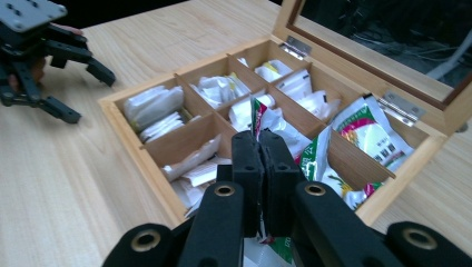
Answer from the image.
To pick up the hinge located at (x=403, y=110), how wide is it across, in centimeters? approx. 1.9 cm
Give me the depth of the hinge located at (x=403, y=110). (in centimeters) approx. 23.4 cm
